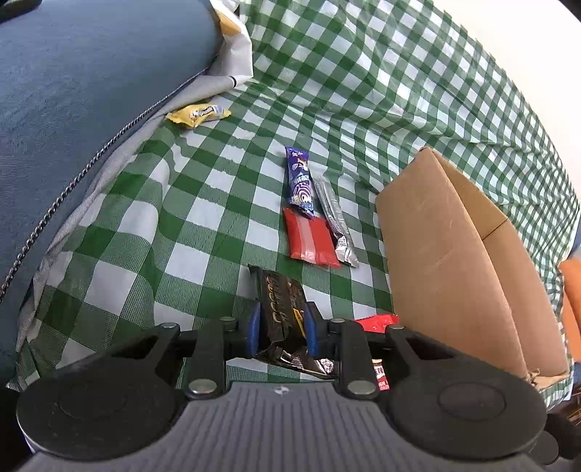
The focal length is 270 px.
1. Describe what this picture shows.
A black gripper reaches over a green and white checked cloth scattered with small colorful packets, with an open box to the right and a blue cushioned surface to the left.
2. What's the depth of the flat red packet at (311, 240) in this frame? I need it in metres.
0.278 m
3. in the picture how much farther away the yellow packet at (198, 113) is than the green checked cloth at (203, 218)
I need it in metres.
0.054 m
4. What's the as-the-crow-flies distance from the spot at pixel (244, 226) to the yellow packet at (198, 113)? I need it in metres.
0.165 m
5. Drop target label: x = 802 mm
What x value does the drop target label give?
802 mm
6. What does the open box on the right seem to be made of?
Brown cardboard
7. The spot at pixel (445, 78) vs the spot at pixel (415, 183), which is nearer the lens?
the spot at pixel (415, 183)
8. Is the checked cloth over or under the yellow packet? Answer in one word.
Under
